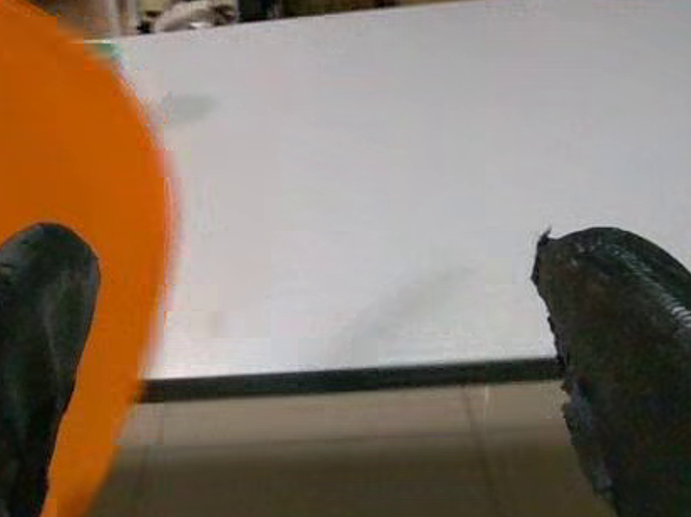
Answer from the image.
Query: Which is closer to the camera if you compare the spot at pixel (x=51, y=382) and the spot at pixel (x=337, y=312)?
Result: the spot at pixel (x=51, y=382)
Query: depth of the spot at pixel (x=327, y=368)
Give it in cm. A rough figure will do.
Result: ~31 cm
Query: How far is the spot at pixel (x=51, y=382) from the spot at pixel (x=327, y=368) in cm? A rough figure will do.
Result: ~23 cm
